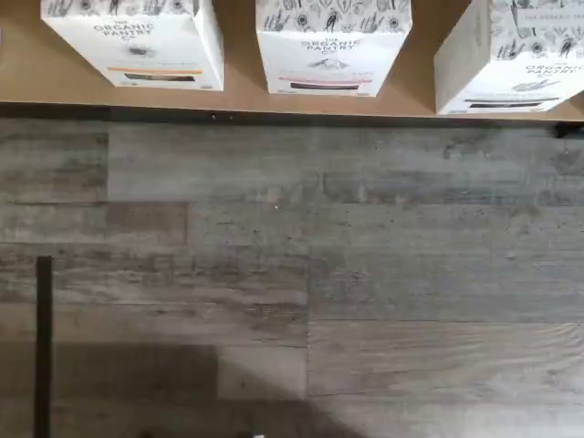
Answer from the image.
Estimate the distance between the camera and point <30, 328>. [centimetres] Answer: 66.5 cm
Distance between point <30, 328> and point <549, 393> please
[centimetres] Answer: 62.6 cm
Tell me the distance from the camera to point <546, 309>. [centimetres] Answer: 66.8 cm
So how far away from us is point <339, 242> in this picture? [centimetres] Answer: 67.1 cm
How far away does point <549, 393> sit from the point where this was shot? [centimetres] Answer: 66.2 cm
How far does point <177, 137> lie from the point of view of this shot? [centimetres] Answer: 67.9 cm
Could you work out the distance between point <418, 329> and point <339, 242>? [centimetres] Answer: 14.1 cm
